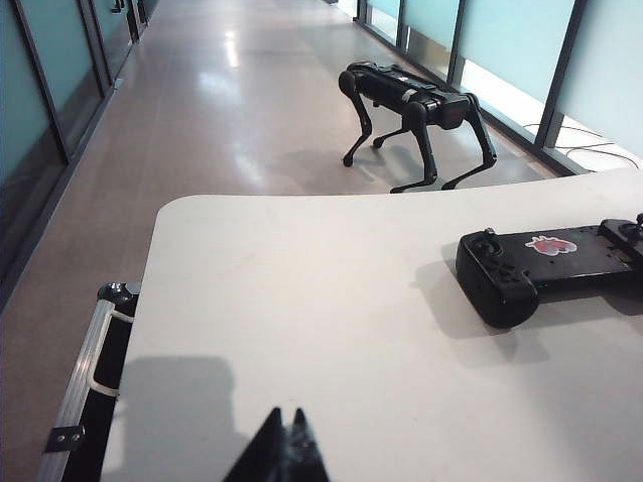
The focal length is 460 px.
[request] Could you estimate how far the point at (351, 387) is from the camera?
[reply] approximately 0.36 m
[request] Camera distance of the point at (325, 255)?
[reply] approximately 0.50 m
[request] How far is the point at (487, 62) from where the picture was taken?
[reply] approximately 2.73 m
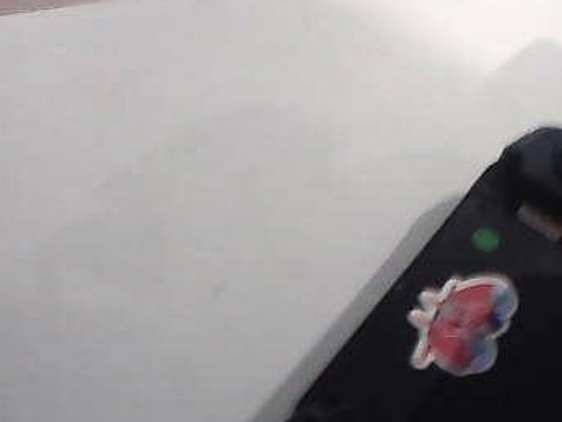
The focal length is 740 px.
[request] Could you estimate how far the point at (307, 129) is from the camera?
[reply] approximately 0.34 m
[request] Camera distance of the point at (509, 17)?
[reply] approximately 0.41 m
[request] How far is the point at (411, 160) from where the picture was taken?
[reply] approximately 0.34 m
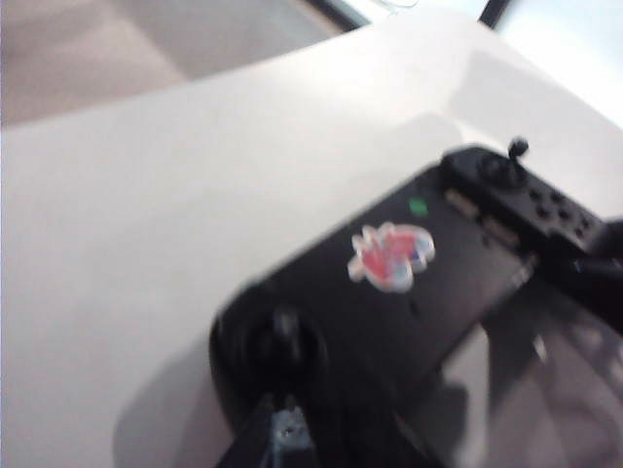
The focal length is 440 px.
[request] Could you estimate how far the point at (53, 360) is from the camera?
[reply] approximately 0.18 m
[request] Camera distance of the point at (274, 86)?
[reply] approximately 0.32 m
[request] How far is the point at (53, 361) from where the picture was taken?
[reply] approximately 0.18 m
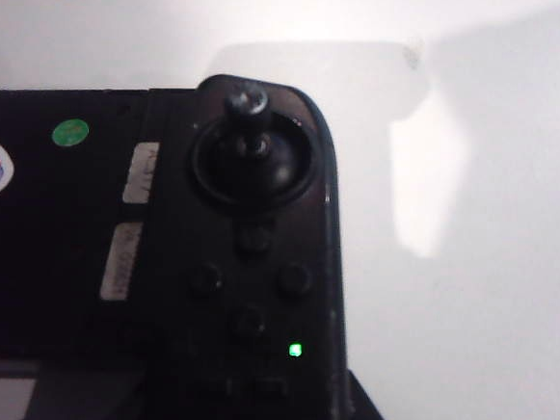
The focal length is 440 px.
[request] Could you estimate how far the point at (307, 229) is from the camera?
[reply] approximately 0.09 m
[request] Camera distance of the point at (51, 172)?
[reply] approximately 0.12 m
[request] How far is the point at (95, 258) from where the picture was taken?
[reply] approximately 0.10 m
